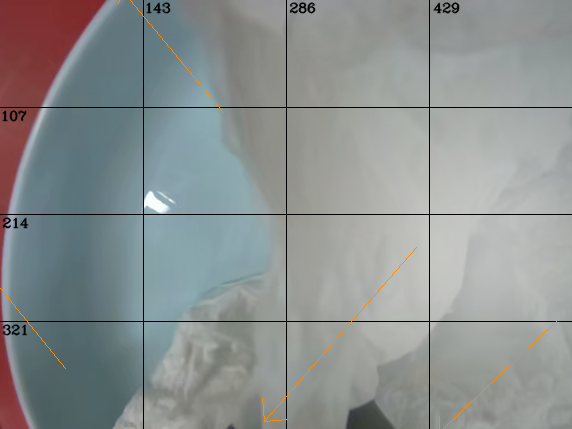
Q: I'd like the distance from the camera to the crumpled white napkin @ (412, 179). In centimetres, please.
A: 9.6
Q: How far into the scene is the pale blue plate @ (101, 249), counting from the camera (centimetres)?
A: 9.2
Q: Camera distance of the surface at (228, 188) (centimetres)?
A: 9.4
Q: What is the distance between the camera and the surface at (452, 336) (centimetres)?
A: 10.4
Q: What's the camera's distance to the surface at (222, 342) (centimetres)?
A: 9.5
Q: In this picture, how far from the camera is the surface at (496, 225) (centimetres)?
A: 10.0
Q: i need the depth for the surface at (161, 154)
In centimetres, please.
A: 9.1
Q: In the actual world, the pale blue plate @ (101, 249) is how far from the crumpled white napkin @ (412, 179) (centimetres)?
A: 7.7
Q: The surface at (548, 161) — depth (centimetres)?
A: 9.4
